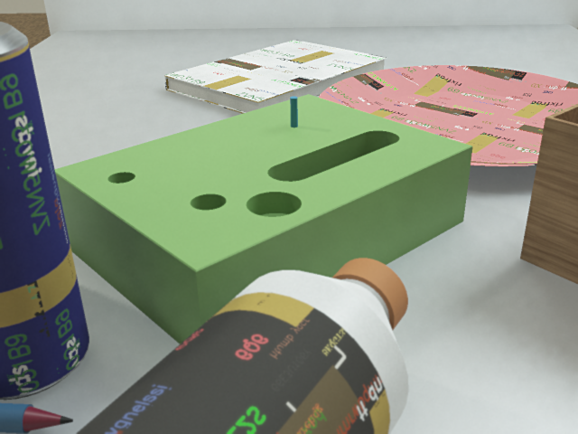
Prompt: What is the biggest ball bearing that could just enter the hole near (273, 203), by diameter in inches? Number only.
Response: 1.0

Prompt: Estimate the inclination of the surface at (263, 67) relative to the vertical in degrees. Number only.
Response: 90

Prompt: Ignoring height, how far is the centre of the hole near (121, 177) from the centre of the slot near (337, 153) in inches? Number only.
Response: 4.4

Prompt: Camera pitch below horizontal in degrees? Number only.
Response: 28

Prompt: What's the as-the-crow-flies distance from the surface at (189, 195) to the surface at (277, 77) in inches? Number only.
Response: 12.1

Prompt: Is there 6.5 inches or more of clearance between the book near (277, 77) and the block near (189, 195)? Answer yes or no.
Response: No

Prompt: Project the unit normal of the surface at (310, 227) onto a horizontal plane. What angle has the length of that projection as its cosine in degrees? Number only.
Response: 0

